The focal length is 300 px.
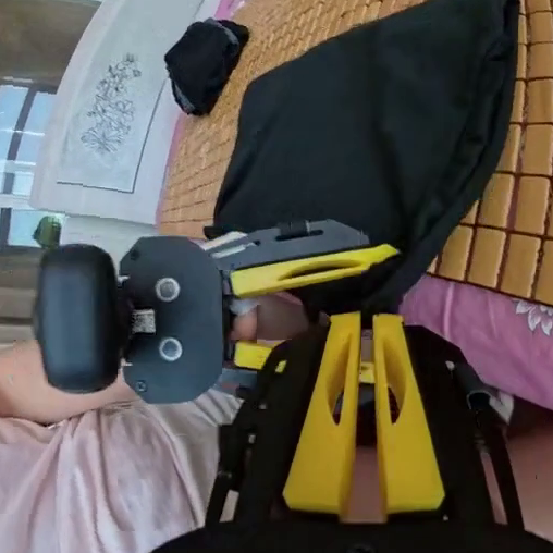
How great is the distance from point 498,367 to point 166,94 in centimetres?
166.6

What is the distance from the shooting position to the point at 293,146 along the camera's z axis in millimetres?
426

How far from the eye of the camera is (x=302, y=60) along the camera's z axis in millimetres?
436

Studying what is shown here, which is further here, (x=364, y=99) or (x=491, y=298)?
(x=364, y=99)

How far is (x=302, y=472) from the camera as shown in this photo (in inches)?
2.33

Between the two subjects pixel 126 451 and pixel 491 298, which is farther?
pixel 126 451

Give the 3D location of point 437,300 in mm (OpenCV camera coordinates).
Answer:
(139, 20, 239)

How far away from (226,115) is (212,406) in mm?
689

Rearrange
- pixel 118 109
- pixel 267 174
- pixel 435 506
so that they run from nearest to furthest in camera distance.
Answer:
pixel 435 506 → pixel 267 174 → pixel 118 109

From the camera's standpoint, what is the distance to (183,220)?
970 mm

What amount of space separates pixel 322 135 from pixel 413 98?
13.9 cm

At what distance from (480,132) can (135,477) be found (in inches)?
18.73

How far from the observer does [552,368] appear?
152mm

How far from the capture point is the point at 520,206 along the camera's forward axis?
0.179 meters

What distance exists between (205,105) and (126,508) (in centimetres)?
99.0

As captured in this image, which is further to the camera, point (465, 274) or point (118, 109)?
point (118, 109)

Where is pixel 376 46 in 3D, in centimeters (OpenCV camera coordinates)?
(9.7, -27.6, 29.5)

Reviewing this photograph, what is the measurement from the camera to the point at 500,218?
0.193 metres

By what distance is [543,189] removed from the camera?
16.3cm

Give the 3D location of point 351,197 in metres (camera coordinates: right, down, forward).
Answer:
(0.078, -0.087, 0.320)

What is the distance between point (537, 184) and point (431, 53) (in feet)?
0.555

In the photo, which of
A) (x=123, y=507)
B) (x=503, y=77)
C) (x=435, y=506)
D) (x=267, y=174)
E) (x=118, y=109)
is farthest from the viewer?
(x=118, y=109)

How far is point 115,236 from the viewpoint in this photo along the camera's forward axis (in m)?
1.479
